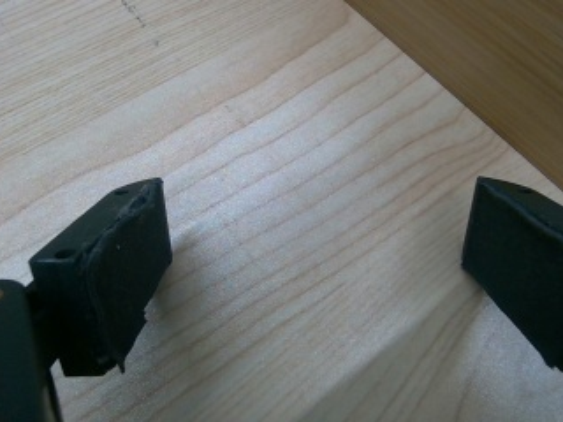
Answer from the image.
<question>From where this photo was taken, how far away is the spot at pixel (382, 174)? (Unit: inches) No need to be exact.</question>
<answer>4 inches.</answer>
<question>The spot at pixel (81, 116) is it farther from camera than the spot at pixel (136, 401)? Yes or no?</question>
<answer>Yes.</answer>
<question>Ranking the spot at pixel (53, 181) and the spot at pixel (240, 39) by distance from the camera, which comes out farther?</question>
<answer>The spot at pixel (240, 39).</answer>
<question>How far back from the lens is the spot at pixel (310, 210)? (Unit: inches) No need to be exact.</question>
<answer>4 inches.</answer>
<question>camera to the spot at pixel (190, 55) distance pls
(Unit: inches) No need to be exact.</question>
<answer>5 inches.</answer>
